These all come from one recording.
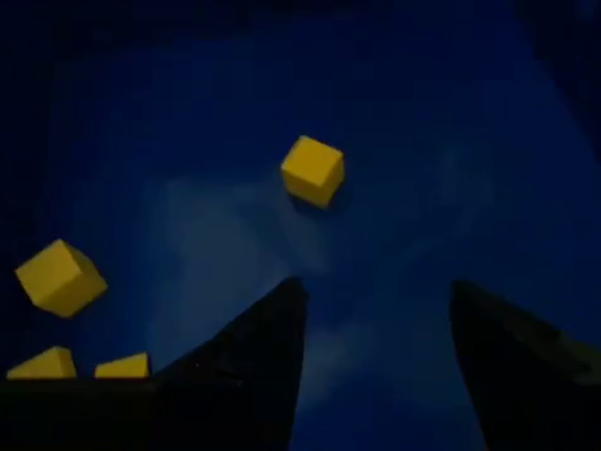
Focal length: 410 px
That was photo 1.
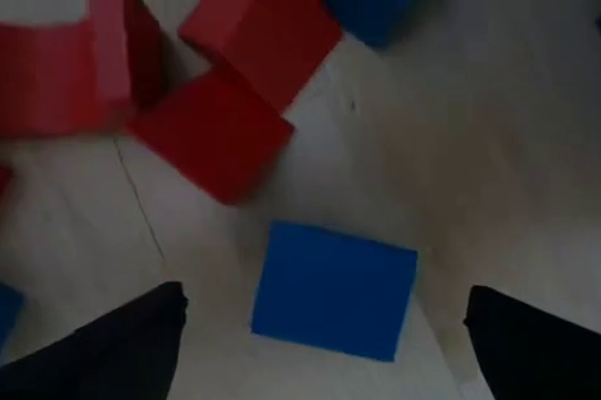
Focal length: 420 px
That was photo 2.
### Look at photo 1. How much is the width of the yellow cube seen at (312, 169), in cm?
4.2

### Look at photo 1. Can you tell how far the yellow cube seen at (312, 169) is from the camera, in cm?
25.6

